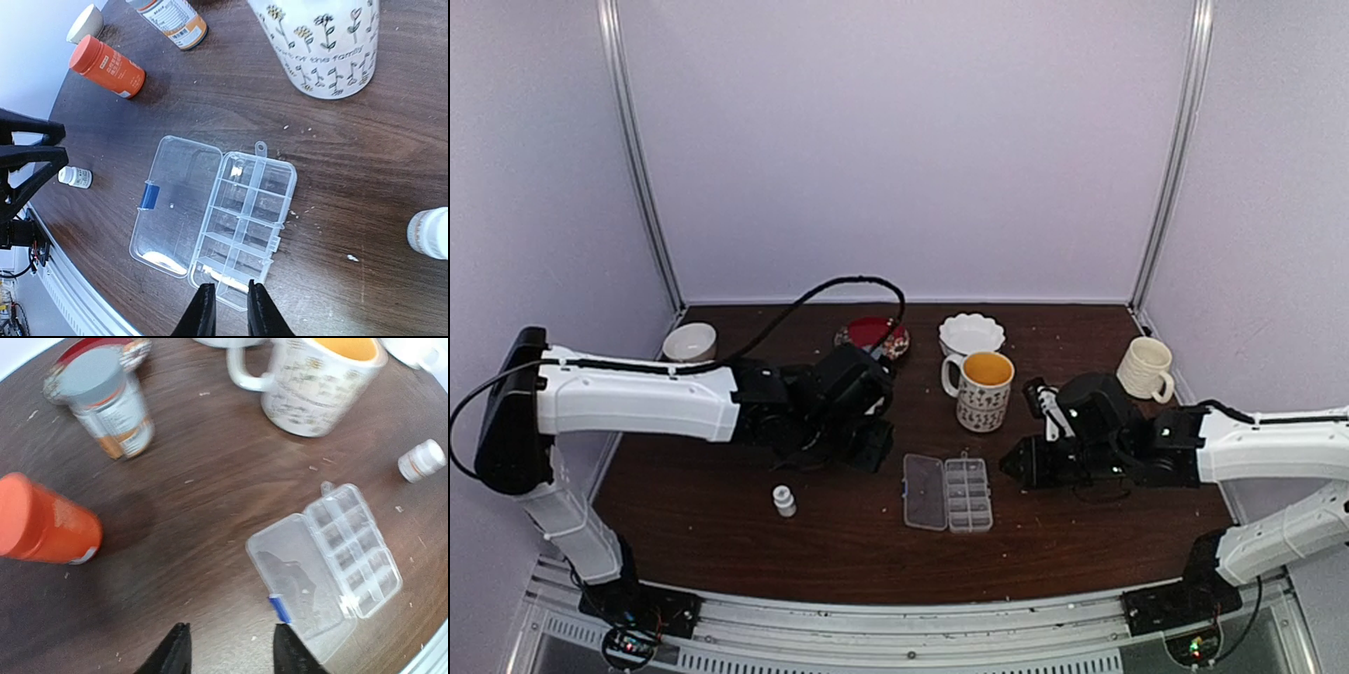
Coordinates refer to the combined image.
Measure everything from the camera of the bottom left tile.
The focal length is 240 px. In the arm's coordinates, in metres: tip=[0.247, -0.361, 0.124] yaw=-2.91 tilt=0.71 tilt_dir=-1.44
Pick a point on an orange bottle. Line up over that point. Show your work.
Orange bottle: at (42, 523)
Spot straight below the gripper: (222, 606)
Gap right in the image ≈ -0.120 m
Gap up in the image ≈ 0.051 m
Image right, in the arm's axes = (cos(yaw), sin(yaw)) = (cos(-2.91), sin(-2.91)) = (-0.973, -0.230)
Image up, in the arm's axes = (-sin(yaw), cos(yaw)) = (0.230, -0.973)
Move = gap right * image right + gap up * image up = -0.120 * (-0.973, -0.230) + 0.051 * (0.230, -0.973) = (0.128, -0.022) m
New position = tip + move = (0.247, -0.361) + (0.128, -0.022) = (0.375, -0.383) m
Distance to move = sqrt(0.128^2 + (-0.022)^2) = 0.130 m
Lined up to begin with (within 0.02 m)? 0.130 >= 0.02, so no
